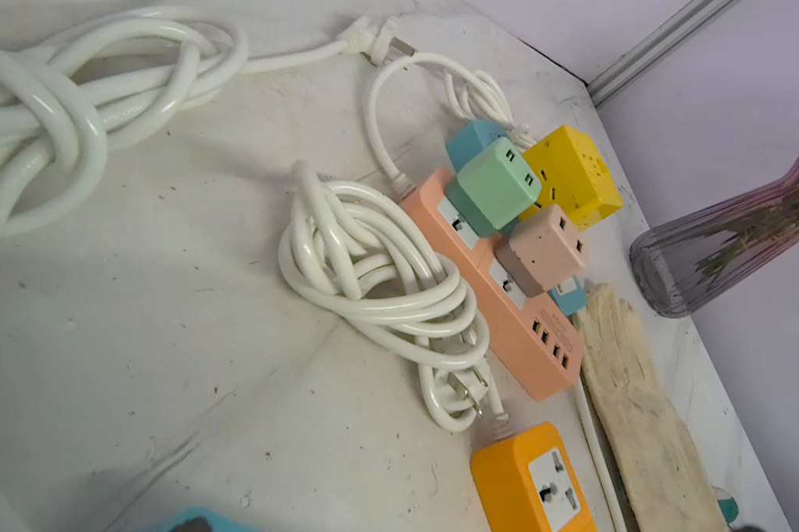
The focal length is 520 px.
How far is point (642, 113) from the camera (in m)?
0.800
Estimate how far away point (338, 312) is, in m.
0.246
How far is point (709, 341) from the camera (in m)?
0.731
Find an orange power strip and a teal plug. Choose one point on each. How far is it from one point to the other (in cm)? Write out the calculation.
Orange power strip: pixel (535, 339), depth ≈ 33.4 cm
Teal plug: pixel (494, 187), depth ≈ 31.5 cm
Offset in the image plane ≈ 9.3 cm
Depth offset = 33.4 − 31.5 = 1.9 cm
Straight-line distance = √(offset in the image plane² + depth offset²) = √(9.3² + 1.9²) = 9.5 cm
